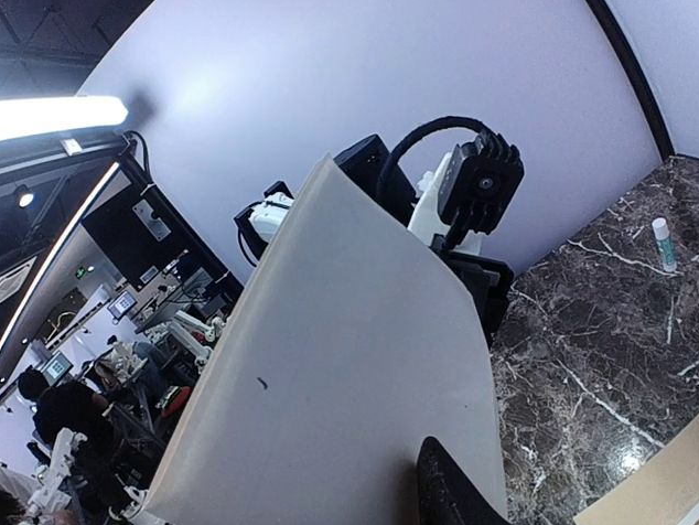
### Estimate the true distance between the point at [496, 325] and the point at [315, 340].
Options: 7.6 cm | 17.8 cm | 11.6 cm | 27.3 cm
17.8 cm

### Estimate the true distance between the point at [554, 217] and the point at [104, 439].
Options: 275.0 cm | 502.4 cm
275.0 cm

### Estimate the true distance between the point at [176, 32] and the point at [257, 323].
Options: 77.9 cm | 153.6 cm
77.9 cm

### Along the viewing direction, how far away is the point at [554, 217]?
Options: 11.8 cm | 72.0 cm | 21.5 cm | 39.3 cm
72.0 cm

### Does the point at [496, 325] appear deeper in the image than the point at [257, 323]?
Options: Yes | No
Yes

